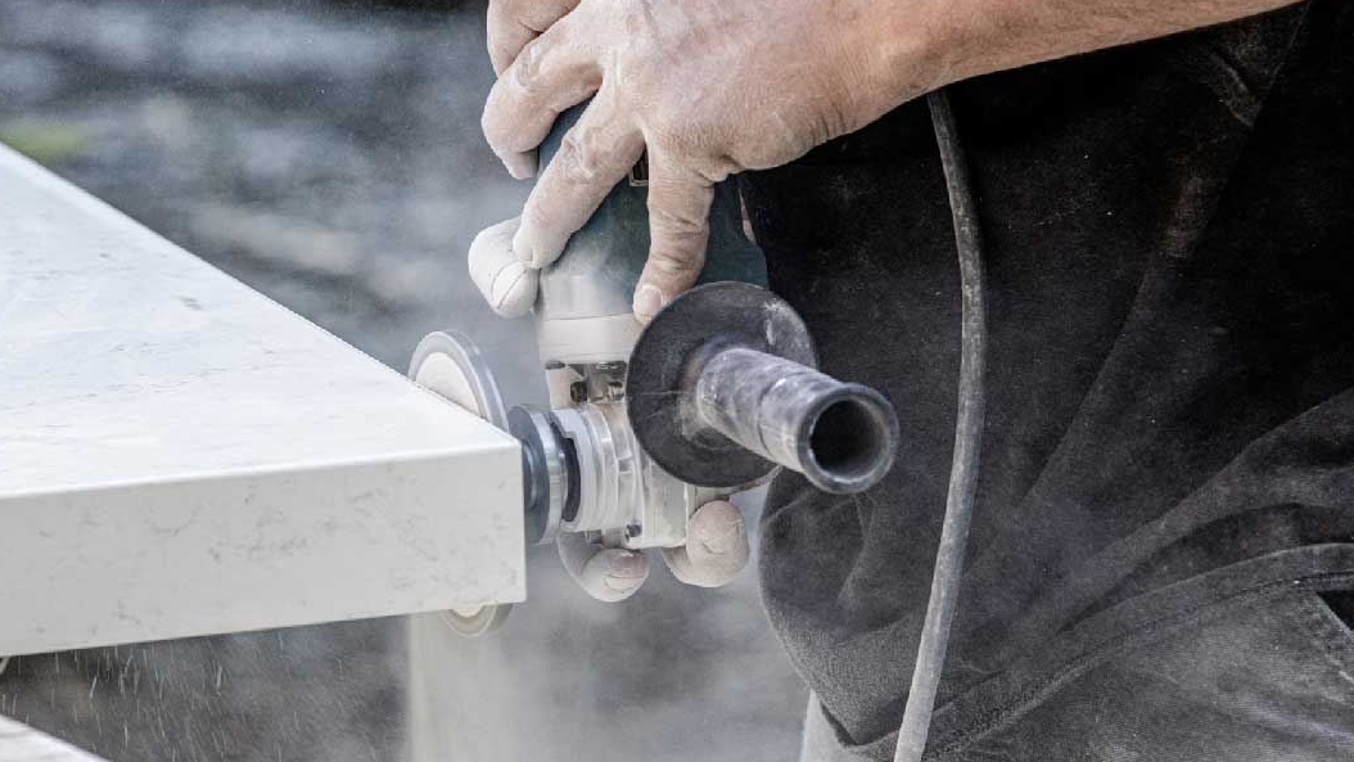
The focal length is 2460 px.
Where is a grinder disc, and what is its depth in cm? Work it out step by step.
Location: (481, 398)
Edge pixels: (454, 333), (481, 634)
Size in the image = √((481 - 454)² + (634 - 333)²) = 302 px
Actual size ≈ 12.3 cm
Distance from the camera = focal length · actual size / size in the image = 2460 · 12.3 / 302 = 100.2 cm
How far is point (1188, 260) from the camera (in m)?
0.917
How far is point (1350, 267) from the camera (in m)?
0.893
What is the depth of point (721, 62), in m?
0.901
